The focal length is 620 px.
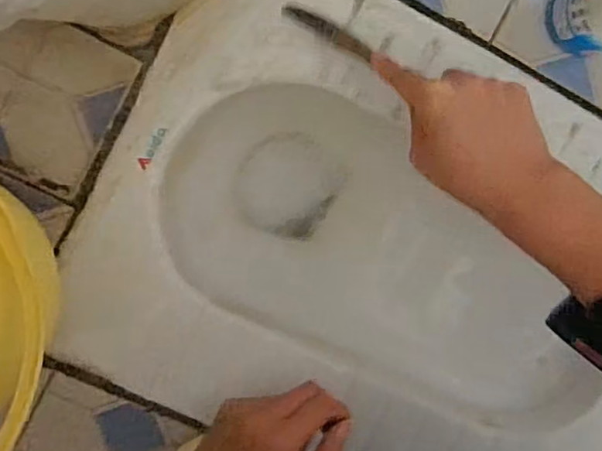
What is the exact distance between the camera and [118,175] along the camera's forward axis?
520 millimetres

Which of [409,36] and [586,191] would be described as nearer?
[586,191]

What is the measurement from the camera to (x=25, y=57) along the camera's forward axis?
1.718ft

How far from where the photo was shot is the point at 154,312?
54.4 cm

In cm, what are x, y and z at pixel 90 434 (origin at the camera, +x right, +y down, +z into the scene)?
(-16.9, 17.1, 55.6)

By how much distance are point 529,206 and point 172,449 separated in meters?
0.36

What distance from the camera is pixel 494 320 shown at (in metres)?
0.60

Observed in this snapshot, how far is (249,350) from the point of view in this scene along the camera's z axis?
54.9 centimetres

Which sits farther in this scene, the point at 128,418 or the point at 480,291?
the point at 480,291

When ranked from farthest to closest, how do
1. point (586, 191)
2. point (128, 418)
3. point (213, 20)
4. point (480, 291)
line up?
point (480, 291)
point (128, 418)
point (213, 20)
point (586, 191)

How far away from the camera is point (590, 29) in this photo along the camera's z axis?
41.9 centimetres

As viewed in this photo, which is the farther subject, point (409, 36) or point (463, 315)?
point (463, 315)

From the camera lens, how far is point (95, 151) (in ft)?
1.69

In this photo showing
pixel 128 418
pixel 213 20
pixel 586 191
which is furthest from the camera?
pixel 128 418

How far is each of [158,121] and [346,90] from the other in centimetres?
15.1

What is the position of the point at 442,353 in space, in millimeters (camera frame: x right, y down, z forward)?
(146, 131, 629)

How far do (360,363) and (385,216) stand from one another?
16.1 centimetres

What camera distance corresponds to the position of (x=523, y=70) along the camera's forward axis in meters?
0.50

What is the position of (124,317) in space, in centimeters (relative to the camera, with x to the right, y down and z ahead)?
(-14.0, 7.4, 54.1)

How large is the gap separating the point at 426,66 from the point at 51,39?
302 millimetres

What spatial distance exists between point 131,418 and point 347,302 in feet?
0.77

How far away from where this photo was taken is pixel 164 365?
1.797 ft

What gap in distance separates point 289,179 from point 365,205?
86 millimetres
